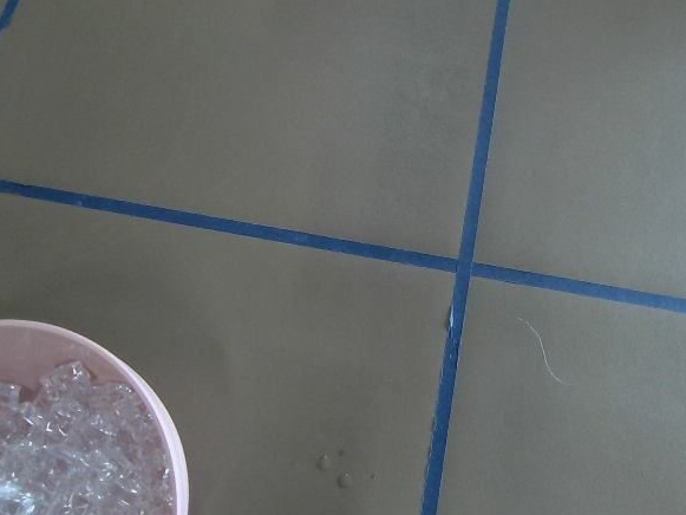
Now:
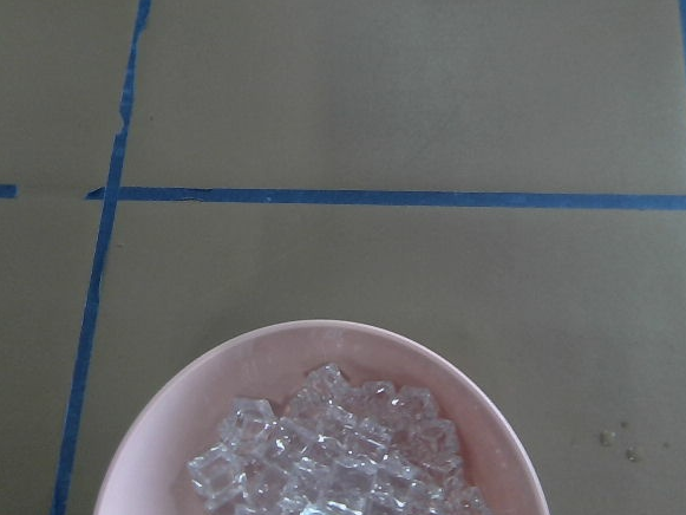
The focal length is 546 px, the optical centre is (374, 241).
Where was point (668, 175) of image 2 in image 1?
[435, 237]
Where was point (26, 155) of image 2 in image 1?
out of view
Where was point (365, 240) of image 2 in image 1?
[156, 253]
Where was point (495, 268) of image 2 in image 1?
[264, 297]
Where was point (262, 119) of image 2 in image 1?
[91, 128]
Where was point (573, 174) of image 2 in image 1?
[353, 223]
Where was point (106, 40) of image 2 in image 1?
out of view
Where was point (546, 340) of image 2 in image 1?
[292, 368]
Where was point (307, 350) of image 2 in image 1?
[41, 346]
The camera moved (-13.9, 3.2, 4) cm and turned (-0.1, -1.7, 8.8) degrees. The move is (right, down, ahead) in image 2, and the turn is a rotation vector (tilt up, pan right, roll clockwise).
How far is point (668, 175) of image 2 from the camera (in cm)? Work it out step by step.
Same point in image 1: (435, 237)
Lens distortion: small
With the camera's turn undone = (435, 237) rotated by (0.1, 1.7, -8.8) degrees = (450, 225)
Parallax in x = 450 - 668 = -218 px
Pixels from centre = 450 - 374 = 76 px
Depth = (focal length * move right - pixels from centre * move ahead) / parallax = (546 * (-13.9) - 76 * 4) / (-218) = (-7589.4 - 304) / (-218) = -7893.4 / (-218) = 36.2 cm
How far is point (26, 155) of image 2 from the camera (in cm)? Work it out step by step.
Same point in image 1: out of view, so can't triangulate
Depth by eye ≈ 39.9 cm
